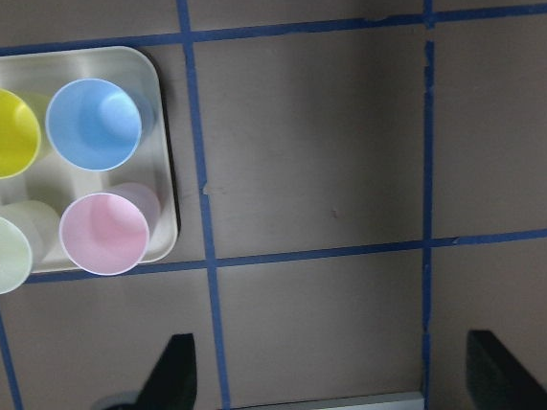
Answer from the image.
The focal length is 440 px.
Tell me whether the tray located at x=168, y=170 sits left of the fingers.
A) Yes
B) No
A

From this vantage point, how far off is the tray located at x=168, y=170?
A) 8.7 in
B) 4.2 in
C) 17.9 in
C

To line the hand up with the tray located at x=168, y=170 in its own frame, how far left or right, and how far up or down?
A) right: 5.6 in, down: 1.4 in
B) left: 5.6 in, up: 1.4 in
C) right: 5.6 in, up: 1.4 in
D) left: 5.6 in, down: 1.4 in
B

